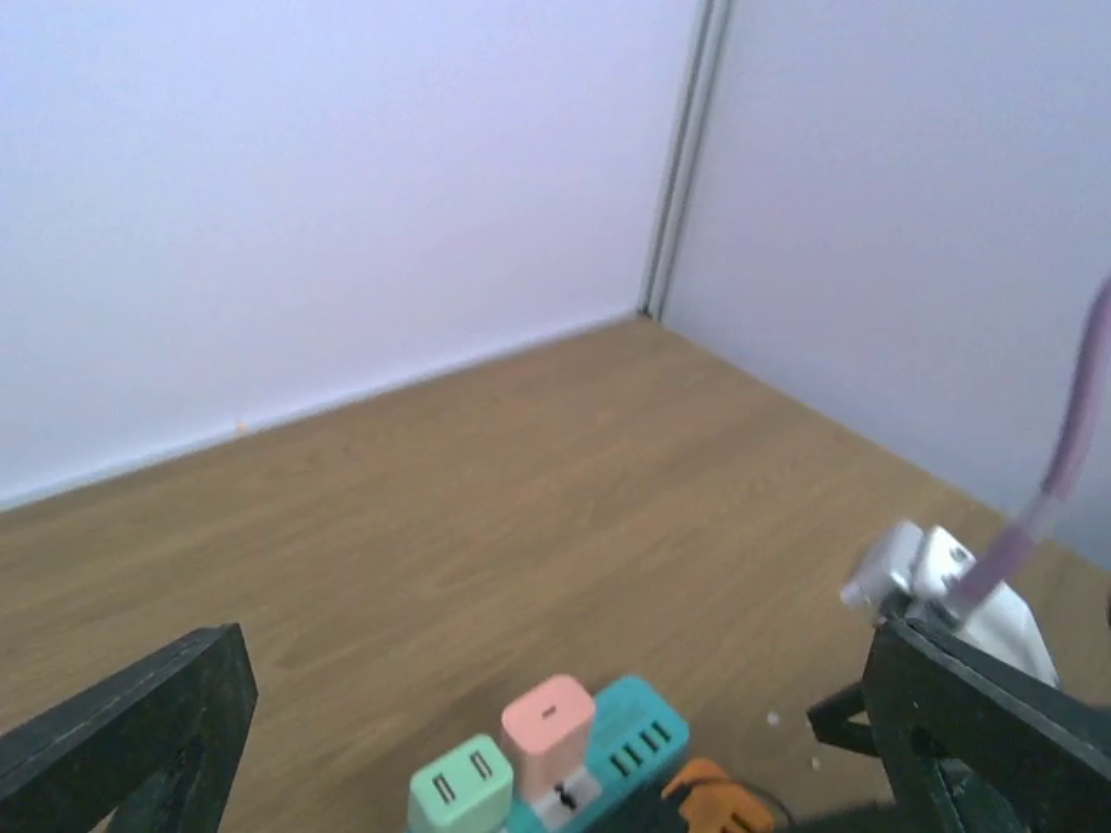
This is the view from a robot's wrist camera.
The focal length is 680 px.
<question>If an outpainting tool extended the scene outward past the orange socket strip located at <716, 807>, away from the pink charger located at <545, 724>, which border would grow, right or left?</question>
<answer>right</answer>
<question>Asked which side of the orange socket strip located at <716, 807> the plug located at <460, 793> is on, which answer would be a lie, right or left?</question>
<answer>right</answer>
